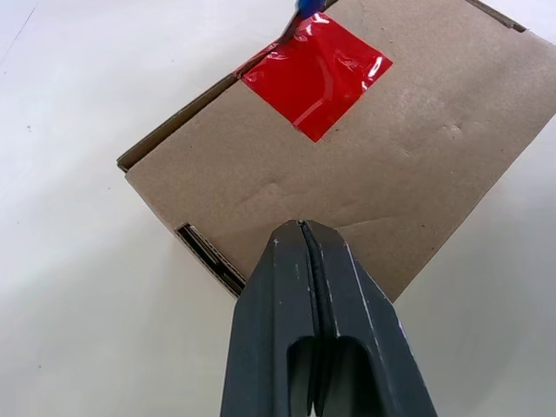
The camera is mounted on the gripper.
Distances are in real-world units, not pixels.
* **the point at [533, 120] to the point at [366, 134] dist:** 5.8cm.
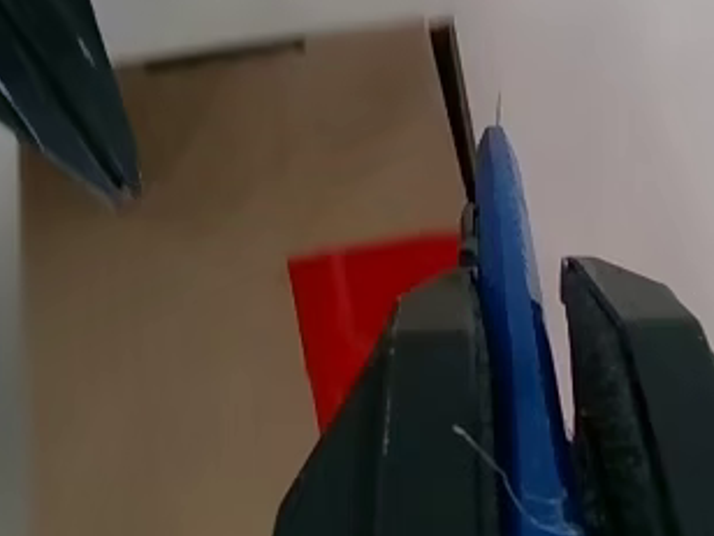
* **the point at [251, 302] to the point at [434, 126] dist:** 5.2cm.
